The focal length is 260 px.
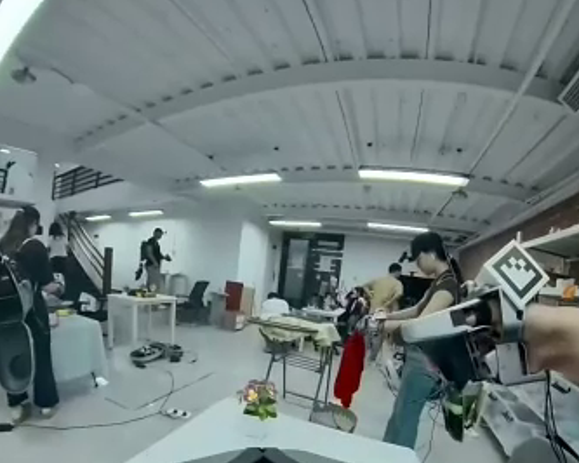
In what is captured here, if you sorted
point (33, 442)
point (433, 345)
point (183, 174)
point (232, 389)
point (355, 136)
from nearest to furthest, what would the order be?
point (433, 345), point (33, 442), point (232, 389), point (355, 136), point (183, 174)

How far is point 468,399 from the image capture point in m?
2.181

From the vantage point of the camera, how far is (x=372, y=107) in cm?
260.1

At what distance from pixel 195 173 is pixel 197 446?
470.6 centimetres

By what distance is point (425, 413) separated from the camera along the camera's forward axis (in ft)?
7.213

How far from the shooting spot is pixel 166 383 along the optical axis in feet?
7.089

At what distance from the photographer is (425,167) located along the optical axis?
364.3cm

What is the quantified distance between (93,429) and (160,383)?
96.2 centimetres

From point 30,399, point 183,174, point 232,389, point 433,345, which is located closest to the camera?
point 433,345

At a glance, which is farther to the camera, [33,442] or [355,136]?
[355,136]

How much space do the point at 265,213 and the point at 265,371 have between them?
3.298 m

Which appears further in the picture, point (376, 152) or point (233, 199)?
point (233, 199)

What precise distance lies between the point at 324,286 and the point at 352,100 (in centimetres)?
324.2

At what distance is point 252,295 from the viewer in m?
5.012

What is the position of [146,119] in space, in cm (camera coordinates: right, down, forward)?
(-145.1, -127.8, 262.9)

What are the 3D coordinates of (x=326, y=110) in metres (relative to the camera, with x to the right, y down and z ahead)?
(0.380, -1.250, 2.776)

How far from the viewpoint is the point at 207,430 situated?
509 mm

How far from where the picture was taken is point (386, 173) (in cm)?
318.1

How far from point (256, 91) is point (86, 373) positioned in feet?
9.482

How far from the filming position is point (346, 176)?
4136mm

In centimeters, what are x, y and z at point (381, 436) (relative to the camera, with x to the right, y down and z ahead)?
(86.8, 168.3, 175.5)

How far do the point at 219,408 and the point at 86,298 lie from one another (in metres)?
3.668

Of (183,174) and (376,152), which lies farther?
(183,174)
